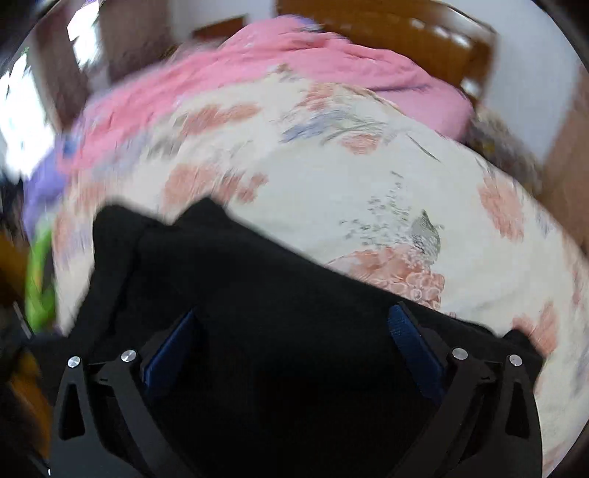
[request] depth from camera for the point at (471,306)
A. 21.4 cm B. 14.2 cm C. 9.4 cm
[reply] B
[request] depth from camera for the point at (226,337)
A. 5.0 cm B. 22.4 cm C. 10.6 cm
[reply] C
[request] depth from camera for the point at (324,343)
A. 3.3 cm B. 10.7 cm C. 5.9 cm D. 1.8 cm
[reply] B
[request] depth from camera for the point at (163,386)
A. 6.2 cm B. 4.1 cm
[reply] A
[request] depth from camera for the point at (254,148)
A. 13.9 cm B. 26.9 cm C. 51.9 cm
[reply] B
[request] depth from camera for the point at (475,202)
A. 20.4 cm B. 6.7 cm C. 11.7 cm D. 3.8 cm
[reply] A
